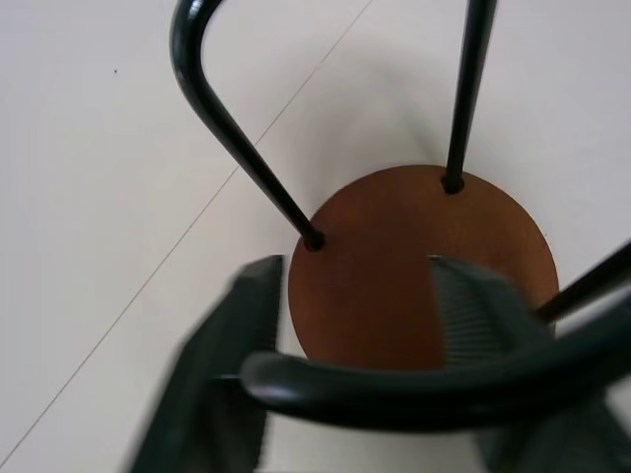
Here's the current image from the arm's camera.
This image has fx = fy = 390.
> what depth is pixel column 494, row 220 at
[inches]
approx. 6 inches
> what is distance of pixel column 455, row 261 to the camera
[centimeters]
approx. 9 centimeters
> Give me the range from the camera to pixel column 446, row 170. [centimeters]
approx. 16 centimeters
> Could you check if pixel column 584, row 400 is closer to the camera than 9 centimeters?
yes
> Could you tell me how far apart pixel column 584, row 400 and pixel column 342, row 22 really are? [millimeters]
approx. 242 millimeters
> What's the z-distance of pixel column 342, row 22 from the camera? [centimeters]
approx. 24 centimeters
